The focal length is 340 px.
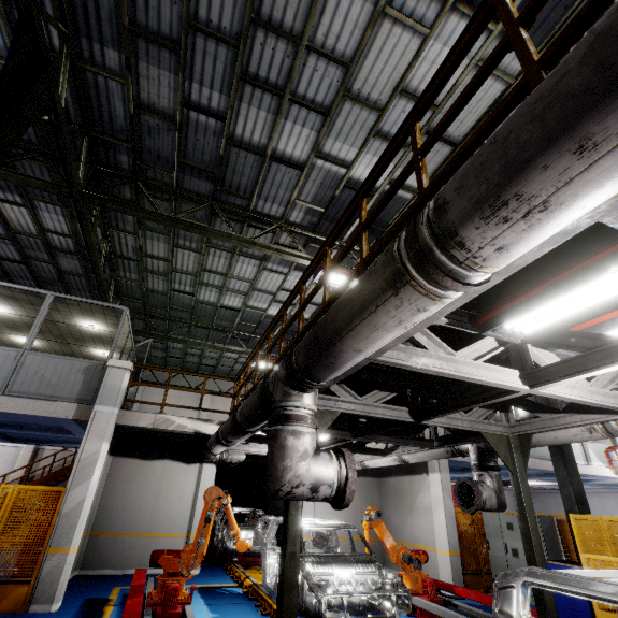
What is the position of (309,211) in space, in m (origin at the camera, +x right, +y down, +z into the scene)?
(0.00, -2.64, 9.42)

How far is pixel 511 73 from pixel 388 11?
253 cm

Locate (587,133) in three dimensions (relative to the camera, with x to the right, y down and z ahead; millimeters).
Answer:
(885, -555, 1104)

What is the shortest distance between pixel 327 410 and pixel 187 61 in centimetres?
662

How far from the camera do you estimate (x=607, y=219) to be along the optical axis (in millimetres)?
1546

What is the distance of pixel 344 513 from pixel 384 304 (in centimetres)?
1412

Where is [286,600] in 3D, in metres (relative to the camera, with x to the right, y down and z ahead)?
(-0.24, 3.16, 3.64)

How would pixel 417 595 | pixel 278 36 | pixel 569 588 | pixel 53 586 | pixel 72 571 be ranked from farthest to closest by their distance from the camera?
pixel 72 571 → pixel 417 595 → pixel 53 586 → pixel 278 36 → pixel 569 588

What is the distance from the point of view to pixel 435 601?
7.63 meters

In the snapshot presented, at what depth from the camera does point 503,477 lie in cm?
1745

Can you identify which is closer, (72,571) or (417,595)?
(417,595)

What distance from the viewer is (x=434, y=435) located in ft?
25.0

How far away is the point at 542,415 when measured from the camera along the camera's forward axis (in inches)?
216

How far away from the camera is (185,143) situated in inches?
309

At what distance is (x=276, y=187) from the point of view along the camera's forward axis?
878cm

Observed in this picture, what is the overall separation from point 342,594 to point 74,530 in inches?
244

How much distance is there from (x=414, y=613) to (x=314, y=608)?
357cm

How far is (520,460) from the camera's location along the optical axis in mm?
5655

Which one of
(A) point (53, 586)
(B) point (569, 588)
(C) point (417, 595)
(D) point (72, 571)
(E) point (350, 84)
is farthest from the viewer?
(D) point (72, 571)

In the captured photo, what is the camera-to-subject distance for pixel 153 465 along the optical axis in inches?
469

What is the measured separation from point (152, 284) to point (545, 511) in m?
31.3

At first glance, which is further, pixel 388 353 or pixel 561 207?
pixel 388 353

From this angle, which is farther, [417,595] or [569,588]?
[417,595]
